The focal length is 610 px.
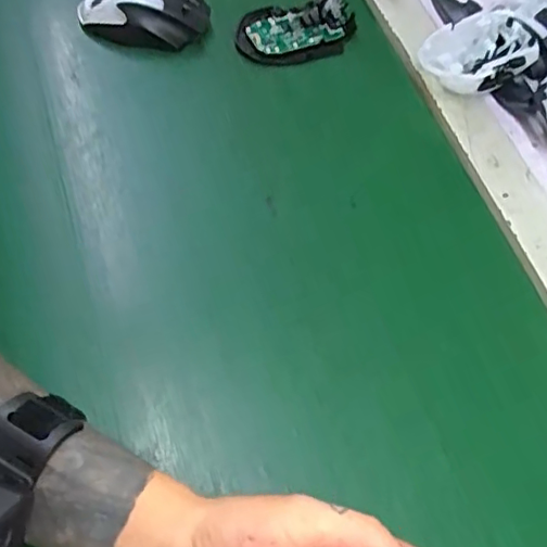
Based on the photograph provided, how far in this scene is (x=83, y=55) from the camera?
550 mm

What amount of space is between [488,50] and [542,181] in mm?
145

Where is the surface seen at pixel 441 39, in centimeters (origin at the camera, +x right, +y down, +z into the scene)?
(15.1, -21.0, 58.4)

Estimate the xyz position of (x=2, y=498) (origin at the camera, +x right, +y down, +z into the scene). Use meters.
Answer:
(-0.116, 0.097, 0.248)

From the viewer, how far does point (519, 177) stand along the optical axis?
54.3 centimetres

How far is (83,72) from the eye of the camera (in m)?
0.55

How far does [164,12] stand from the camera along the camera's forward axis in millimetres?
555

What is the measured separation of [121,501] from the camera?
0.911 ft

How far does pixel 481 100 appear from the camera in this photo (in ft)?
1.93

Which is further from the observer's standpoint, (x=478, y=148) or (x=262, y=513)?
(x=478, y=148)

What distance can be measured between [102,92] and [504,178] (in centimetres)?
35.0

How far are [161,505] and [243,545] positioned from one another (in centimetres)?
4.7

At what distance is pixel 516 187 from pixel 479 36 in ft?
0.53

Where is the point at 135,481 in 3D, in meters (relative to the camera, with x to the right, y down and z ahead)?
(-0.067, 0.101, 0.284)

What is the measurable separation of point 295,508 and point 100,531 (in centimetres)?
9.4

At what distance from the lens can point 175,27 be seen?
0.57 m

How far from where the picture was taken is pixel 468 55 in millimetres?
593

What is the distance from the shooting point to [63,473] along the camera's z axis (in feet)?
0.92

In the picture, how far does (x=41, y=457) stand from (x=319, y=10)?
48.2 centimetres
